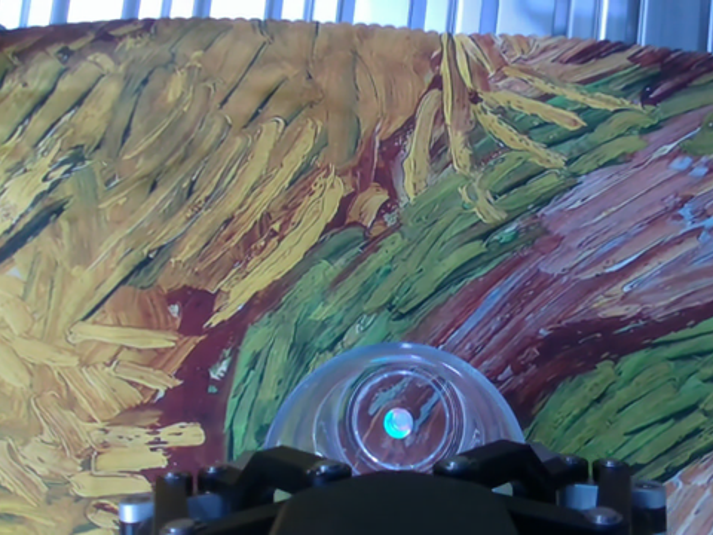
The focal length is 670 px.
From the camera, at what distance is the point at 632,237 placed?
0.346 metres

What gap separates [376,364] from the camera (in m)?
0.342

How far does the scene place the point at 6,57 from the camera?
375 mm

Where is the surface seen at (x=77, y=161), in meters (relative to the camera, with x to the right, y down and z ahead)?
(-0.149, -0.057, 0.373)

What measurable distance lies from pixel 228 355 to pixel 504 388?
0.475 ft

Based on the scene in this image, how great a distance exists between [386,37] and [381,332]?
16.0cm

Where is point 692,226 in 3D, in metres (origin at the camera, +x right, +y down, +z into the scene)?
(0.177, -0.022, 0.344)

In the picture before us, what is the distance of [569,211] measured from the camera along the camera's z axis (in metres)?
0.350

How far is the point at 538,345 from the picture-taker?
34.4 centimetres

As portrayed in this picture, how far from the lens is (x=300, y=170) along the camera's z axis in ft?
1.189

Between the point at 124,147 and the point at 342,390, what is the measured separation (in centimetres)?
17.5

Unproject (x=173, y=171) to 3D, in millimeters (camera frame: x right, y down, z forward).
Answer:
(-98, -51, 368)

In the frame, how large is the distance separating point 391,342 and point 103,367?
0.150m

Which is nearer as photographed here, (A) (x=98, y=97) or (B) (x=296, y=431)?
(B) (x=296, y=431)

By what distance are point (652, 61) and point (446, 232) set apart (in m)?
0.146

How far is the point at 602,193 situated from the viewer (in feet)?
1.146

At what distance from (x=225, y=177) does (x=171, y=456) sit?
0.148m

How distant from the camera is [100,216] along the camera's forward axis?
369mm

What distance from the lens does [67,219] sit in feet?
1.217

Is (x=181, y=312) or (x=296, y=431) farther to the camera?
(x=181, y=312)

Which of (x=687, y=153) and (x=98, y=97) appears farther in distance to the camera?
(x=98, y=97)
